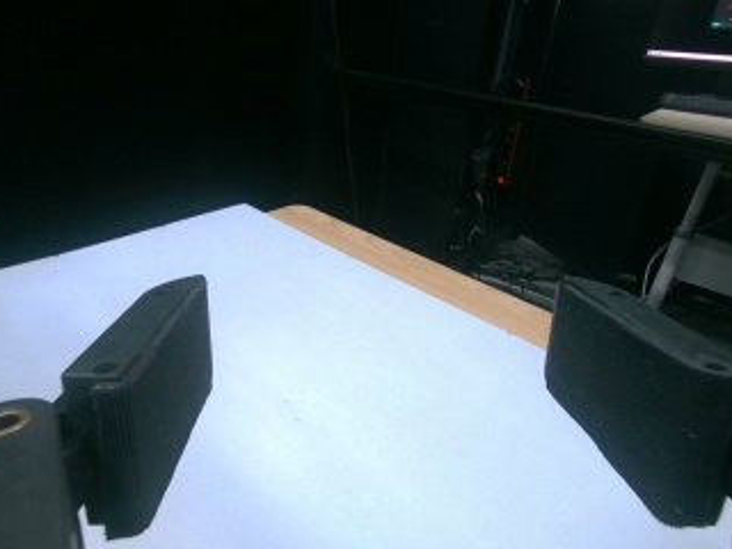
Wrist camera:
Input: For this image, is the camera closer to point (x=46, y=287) or not, when compared with point (x=557, y=476)? Yes or no?
Output: No.
Input: Please tell me the depth of point (x=511, y=207) as seen from the camera. Measure in centimetres.
Output: About 222cm.
Input: What distance separates point (x=412, y=152) from the camera (centimetres)?
Output: About 167cm.
Input: Is it point (x=42, y=186) or point (x=353, y=88) that's farther from the camera?
Output: Point (x=353, y=88).
Input: Depth estimate for point (x=563, y=271), please. Measure in centimetres.
Output: About 211cm.
Input: how far is it point (x=353, y=88) to point (x=46, y=287)
Measure in centimetres.
Output: About 114cm.
